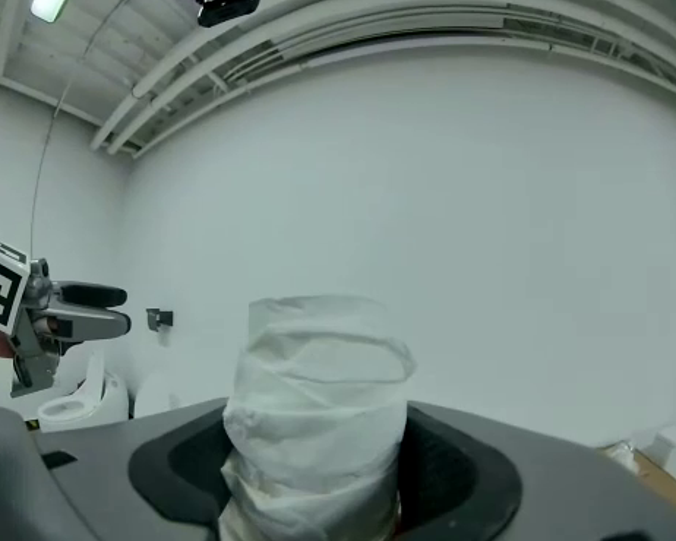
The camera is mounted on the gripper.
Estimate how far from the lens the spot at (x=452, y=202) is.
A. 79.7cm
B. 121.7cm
A
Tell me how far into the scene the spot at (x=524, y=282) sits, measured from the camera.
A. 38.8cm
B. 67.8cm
B
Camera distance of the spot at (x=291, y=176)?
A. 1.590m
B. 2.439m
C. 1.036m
C
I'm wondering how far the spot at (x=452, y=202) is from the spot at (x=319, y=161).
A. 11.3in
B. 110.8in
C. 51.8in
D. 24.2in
D
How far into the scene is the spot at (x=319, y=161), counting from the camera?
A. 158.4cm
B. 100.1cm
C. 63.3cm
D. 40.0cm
B
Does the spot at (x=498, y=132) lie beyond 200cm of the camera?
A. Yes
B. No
B
